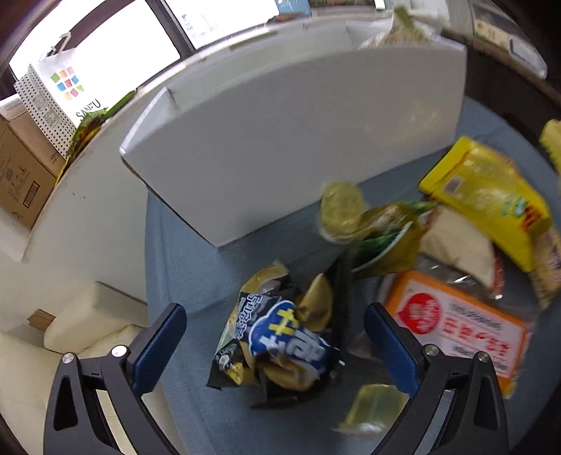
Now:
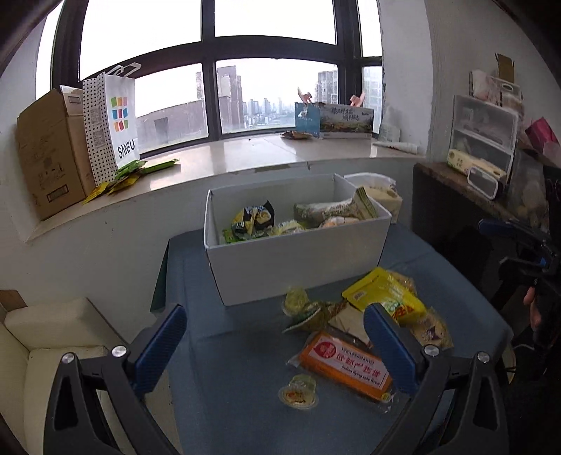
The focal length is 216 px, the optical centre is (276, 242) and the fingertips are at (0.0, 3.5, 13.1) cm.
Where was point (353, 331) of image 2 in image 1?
[466, 262]
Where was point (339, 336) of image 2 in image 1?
[441, 278]
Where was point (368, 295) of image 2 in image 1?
[469, 185]
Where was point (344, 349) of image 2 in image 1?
[456, 306]
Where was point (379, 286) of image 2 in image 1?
[476, 170]
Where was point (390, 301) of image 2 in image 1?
[509, 197]
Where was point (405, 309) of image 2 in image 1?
[533, 211]
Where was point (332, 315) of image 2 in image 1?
[423, 231]
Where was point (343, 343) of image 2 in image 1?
[452, 293]
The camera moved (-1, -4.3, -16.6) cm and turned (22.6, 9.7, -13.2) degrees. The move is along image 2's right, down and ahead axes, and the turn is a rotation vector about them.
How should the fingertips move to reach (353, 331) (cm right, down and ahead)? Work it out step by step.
Same point in image 1: (466, 262)
Lens distortion: too large to triangulate
Depth ≈ 26.5 cm
Right of the camera ≈ 10.6 cm
Down from the camera ≈ 12.3 cm
Offset = (right, down, depth) − fingertips = (10.6, 12.3, 26.5) − (0.0, 3.5, 13.1) = (10.6, 8.8, 13.4) cm
Between the fingers? no
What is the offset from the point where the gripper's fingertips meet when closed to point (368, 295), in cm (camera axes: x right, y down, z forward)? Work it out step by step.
Same point in image 1: (469, 185)
Lens distortion: too large to triangulate
Depth ≈ 30.9 cm
Right of the camera ≈ 14.4 cm
Down from the camera ≈ 8.3 cm
Offset = (right, down, depth) − fingertips = (14.4, 8.3, 30.9) − (0.0, 3.5, 13.1) = (14.4, 4.8, 17.8) cm
Between the fingers? no
